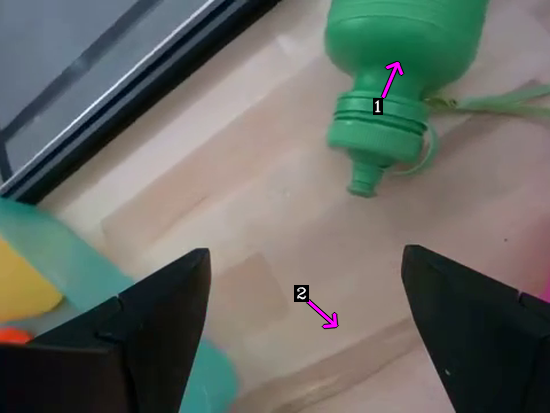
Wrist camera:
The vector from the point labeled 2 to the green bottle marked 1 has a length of 0.147 m.
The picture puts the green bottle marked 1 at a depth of 0.166 m.
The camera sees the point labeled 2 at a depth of 0.221 m.
